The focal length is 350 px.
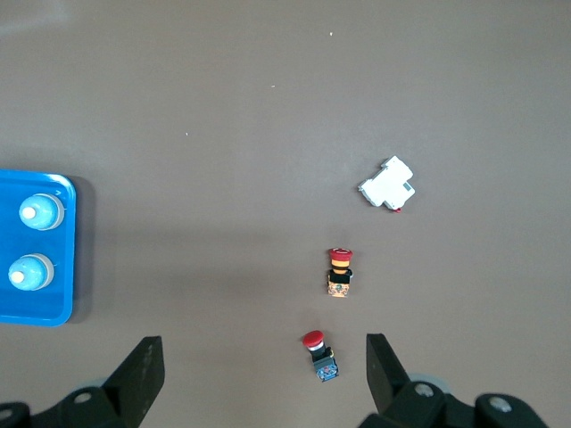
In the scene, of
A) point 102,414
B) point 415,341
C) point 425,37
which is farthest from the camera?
point 415,341

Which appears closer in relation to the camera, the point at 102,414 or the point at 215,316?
the point at 102,414

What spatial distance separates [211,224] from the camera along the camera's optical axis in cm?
59.8

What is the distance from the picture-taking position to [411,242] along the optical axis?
58.8 centimetres

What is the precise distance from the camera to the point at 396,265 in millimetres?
592

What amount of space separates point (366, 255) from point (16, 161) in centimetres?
63.4

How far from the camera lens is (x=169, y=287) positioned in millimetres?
609

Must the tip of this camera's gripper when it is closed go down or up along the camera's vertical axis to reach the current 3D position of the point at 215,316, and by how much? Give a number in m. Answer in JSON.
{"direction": "down", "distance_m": 0.120}

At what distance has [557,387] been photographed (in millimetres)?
596

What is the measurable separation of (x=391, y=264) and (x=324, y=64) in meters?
0.356

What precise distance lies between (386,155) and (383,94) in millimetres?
101

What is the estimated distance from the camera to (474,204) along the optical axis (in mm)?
579

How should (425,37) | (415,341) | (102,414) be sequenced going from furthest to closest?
(415,341), (425,37), (102,414)

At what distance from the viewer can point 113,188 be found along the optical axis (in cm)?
60.0

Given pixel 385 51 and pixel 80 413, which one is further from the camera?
pixel 385 51

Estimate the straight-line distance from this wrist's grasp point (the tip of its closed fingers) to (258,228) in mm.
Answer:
435

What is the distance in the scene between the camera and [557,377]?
1.951 feet

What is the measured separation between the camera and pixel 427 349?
600 millimetres

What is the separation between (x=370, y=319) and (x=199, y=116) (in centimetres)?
45.8

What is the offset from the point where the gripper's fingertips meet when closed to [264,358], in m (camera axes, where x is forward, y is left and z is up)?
(0.448, 0.030, -0.196)

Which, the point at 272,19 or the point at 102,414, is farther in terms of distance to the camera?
the point at 272,19

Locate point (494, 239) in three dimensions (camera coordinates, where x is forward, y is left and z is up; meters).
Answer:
(0.582, -0.352, -0.041)

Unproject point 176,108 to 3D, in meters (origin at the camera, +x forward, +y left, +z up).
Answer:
(0.587, 0.190, 0.183)

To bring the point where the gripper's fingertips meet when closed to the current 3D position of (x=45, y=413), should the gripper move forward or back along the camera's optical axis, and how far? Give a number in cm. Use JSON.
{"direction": "back", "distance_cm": 5.8}

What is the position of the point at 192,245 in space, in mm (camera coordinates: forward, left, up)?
(602, 166, -53)

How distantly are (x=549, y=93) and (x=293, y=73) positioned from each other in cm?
42.2

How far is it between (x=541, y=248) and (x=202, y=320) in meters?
0.595
